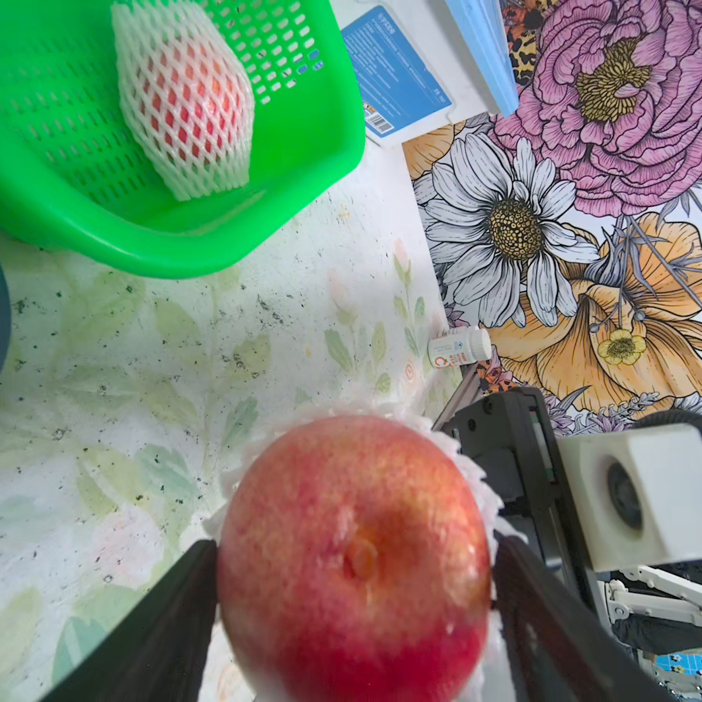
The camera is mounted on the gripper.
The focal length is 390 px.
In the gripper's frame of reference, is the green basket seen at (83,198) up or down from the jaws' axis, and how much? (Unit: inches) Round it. up 3 in
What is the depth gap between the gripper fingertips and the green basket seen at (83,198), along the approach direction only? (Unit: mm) 63 mm
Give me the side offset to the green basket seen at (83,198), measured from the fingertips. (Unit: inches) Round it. left 3 in
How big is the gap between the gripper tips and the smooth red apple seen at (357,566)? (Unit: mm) 20 mm
